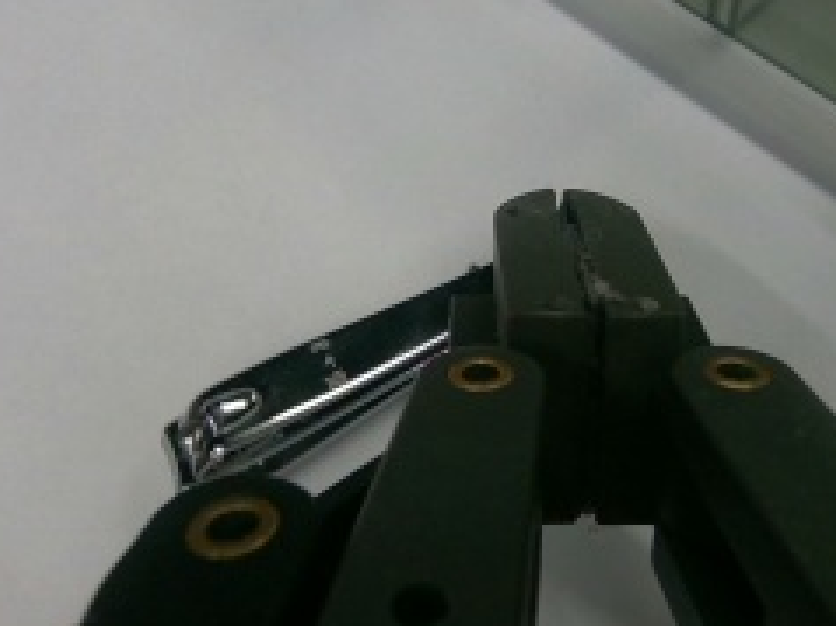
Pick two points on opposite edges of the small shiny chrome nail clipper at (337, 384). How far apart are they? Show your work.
Physical span ≈ 1.2 cm
Edges: (315, 340), (354, 418)
Span in the image = √((354 − 315)² + (418 − 340)²) = 87 px
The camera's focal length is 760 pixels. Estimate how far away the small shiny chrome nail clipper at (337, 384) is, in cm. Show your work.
Depth = focal length × physical span / span in the image = 760 × 1.2 / 87 = 10.5 cm
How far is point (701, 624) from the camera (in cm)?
6.9
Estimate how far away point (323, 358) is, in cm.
10.6
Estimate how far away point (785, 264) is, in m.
0.11
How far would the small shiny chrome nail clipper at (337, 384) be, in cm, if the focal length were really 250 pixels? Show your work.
Depth = focal length × physical span / span in the image = 250 × 1.2 / 87 = 3.4 cm
